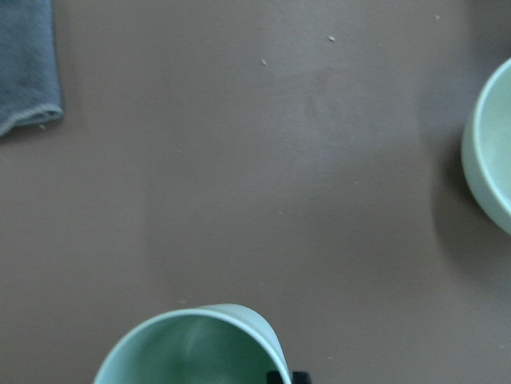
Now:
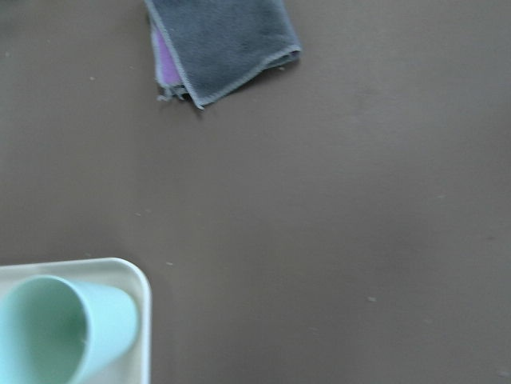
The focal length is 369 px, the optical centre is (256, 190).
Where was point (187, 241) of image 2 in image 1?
out of view
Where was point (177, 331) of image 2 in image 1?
out of view
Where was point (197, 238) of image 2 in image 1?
out of view
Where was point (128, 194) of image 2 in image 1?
out of view
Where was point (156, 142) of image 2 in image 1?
out of view
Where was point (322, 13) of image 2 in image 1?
[97, 67]
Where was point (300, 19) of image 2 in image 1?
[73, 71]
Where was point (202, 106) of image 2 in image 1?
out of view
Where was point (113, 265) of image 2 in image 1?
out of view
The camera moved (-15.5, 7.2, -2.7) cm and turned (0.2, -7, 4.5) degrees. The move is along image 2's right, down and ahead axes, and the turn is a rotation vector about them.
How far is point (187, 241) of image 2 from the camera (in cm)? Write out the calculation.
Same point in image 1: out of view, so can't triangulate
Depth ≈ 31.0 cm
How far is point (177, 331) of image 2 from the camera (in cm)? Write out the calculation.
Same point in image 1: out of view, so can't triangulate
Depth ≈ 29.5 cm
